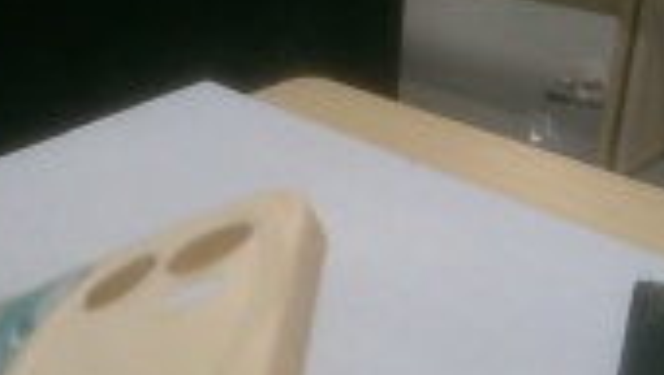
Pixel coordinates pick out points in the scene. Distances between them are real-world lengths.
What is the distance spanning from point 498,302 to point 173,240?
0.799 ft

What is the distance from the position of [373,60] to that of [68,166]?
1.087m

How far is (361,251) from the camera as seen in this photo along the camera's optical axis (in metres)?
0.423

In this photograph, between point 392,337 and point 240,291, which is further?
point 392,337

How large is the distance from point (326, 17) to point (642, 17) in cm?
60.9

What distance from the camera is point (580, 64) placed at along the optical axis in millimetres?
2369

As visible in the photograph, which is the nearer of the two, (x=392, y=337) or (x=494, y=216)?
(x=392, y=337)

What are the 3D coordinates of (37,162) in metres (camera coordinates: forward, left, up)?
(0.516, 0.185, 0.016)

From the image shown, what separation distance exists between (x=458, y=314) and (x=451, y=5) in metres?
2.463

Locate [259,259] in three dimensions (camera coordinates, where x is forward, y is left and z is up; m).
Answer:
(0.146, 0.013, -0.013)

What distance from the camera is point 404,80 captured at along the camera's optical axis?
2384 millimetres

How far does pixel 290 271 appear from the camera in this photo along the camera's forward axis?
14.2 centimetres

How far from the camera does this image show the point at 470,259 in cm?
41.9

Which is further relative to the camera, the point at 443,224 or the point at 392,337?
the point at 443,224

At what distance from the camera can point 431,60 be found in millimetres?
2503

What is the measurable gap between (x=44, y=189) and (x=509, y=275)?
0.263 m

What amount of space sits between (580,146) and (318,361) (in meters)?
1.723

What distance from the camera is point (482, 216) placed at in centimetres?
45.3

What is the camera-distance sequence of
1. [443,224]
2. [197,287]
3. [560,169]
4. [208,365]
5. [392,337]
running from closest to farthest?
[208,365], [197,287], [392,337], [443,224], [560,169]

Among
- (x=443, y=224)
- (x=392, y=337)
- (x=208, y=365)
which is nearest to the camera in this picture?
(x=208, y=365)

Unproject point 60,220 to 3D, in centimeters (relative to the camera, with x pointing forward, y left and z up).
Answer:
(45.2, 14.9, -1.8)

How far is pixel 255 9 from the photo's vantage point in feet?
5.300

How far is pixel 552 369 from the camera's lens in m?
0.348
